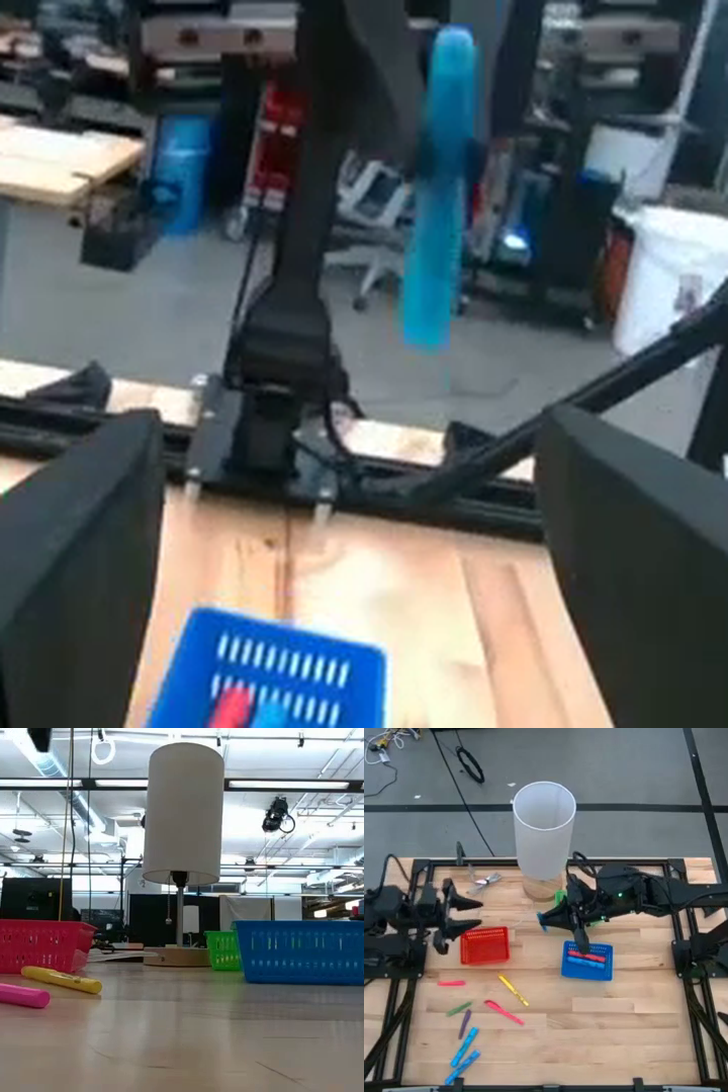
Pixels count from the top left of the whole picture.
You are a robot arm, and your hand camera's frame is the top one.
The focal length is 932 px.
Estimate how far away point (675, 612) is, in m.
0.077
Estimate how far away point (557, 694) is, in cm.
60.1
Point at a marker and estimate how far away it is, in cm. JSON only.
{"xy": [439, 187], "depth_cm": 23.4}
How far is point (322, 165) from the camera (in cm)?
69.1
